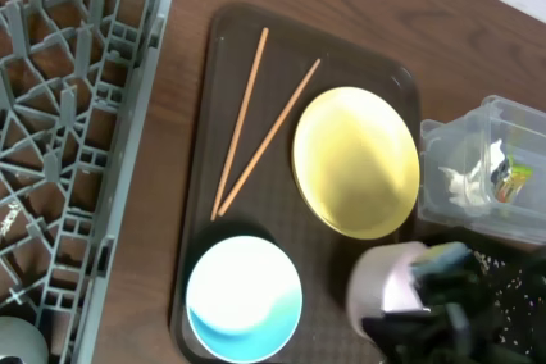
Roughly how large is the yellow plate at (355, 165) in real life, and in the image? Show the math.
Physical span ≈ 18.5 cm
Edges: (355, 89), (355, 237)
Span in the image = 237 − 89 = 148 px
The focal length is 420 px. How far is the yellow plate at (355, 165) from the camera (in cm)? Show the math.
Distance = focal length × physical span / span in the image = 420 × 18.5 / 148 = 52.5 cm
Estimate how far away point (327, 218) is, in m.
0.491
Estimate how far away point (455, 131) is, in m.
0.527
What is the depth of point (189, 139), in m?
0.450
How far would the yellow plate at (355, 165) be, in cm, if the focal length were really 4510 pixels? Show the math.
Distance = focal length × physical span / span in the image = 4510 × 18.5 / 148 = 563.8 cm
